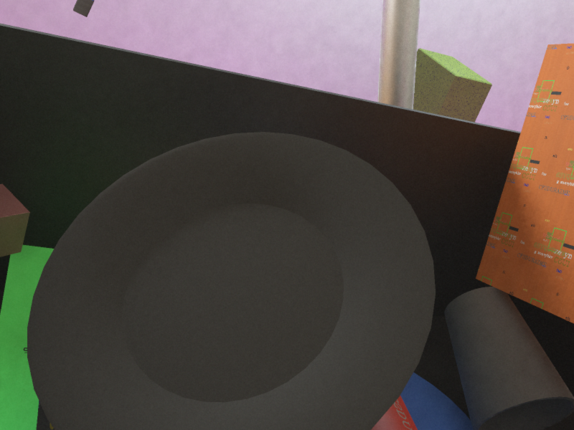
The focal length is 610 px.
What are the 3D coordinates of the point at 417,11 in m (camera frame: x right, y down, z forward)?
(0.169, -0.265, 0.795)

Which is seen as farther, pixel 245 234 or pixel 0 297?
pixel 0 297

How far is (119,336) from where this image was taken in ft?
0.967

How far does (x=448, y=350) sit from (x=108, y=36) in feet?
7.004

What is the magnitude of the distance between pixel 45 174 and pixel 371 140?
262mm

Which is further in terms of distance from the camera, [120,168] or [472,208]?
[472,208]

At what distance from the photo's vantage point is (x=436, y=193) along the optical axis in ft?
1.875

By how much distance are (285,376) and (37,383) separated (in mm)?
111

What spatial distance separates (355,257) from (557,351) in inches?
17.04

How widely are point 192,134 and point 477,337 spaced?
0.278 meters

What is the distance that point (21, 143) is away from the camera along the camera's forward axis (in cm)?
44.2

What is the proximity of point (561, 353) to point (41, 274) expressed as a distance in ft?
1.729

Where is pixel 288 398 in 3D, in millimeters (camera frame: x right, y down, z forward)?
(1, 78, 260)

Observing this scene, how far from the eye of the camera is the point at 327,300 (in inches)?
11.42

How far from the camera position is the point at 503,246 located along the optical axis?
520 mm

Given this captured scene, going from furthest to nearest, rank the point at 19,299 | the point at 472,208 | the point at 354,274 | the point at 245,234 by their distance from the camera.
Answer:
the point at 472,208 → the point at 19,299 → the point at 245,234 → the point at 354,274

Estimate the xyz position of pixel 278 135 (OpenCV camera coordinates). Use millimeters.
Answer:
(-5, -44, 344)

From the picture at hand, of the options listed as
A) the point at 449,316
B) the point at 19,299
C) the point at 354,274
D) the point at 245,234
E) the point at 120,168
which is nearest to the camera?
the point at 354,274

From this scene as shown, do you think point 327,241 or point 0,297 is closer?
point 327,241

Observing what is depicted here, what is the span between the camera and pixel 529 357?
47.1cm

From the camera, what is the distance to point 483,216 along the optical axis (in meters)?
0.603

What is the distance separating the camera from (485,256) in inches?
21.13

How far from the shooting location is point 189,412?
264 mm
